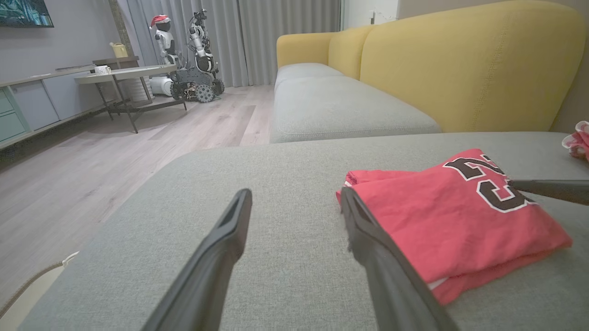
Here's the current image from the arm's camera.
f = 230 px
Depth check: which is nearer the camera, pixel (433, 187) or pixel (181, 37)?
Weighing pixel (433, 187) against pixel (181, 37) for camera distance, the nearer is pixel (433, 187).
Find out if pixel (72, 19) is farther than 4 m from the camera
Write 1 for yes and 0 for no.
0
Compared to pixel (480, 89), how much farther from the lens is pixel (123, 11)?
The additional distance from the camera to pixel (123, 11), beyond pixel (480, 89), is 2.25 m.
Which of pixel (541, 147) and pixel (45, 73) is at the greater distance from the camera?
Depth comparison of pixel (541, 147) and pixel (45, 73): the farther is pixel (45, 73).
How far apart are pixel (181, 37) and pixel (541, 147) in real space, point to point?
Pixel (181, 37) and pixel (541, 147) are 4.01 m apart.
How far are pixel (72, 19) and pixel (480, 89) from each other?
The distance separating pixel (72, 19) and pixel (480, 89) is roughly 3.38 m.
